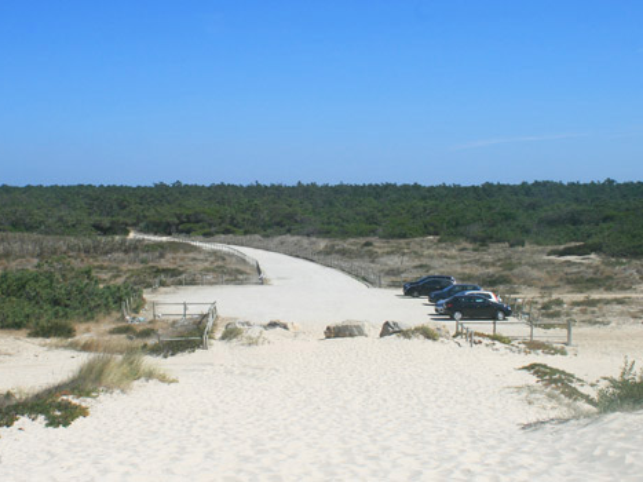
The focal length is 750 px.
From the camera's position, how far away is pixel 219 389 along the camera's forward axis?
15.2 metres

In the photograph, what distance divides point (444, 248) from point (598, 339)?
44.8 m

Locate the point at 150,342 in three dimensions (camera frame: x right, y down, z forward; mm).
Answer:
(-5200, 3081, 22671)

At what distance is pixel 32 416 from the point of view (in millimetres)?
11186

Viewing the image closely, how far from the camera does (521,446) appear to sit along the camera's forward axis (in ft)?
29.4

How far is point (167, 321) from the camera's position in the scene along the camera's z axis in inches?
1055

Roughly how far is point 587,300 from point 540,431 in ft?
86.9

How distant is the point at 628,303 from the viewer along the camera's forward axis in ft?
110

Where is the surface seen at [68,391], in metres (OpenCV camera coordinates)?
(-4.42, 2.63, 12.93)

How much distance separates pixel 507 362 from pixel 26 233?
66.6 m

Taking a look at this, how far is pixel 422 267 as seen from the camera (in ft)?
175

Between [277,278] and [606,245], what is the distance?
28.7 m

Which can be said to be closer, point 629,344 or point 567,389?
point 567,389

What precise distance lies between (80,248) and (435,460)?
191 feet

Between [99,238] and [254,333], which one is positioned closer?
[254,333]

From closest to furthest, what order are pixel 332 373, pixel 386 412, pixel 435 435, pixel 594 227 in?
pixel 435 435
pixel 386 412
pixel 332 373
pixel 594 227

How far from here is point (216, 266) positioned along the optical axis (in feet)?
172

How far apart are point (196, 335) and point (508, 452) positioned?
15.3 meters

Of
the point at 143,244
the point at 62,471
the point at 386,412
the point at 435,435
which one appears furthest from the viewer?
the point at 143,244

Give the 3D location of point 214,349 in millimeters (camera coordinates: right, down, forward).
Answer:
(-3081, 3097, 21403)

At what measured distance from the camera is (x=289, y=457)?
910cm

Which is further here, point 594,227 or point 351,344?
point 594,227

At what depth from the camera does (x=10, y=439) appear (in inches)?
394
